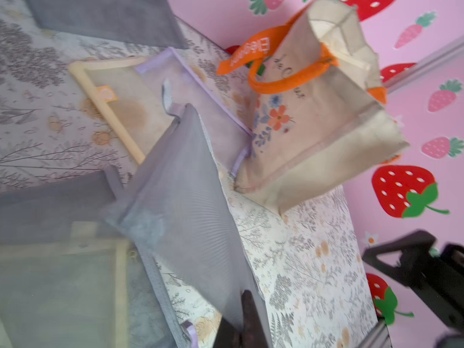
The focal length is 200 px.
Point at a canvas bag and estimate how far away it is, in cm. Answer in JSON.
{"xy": [318, 138], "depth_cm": 30.4}
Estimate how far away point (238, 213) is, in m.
0.372
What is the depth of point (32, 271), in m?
0.185
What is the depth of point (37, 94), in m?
0.225
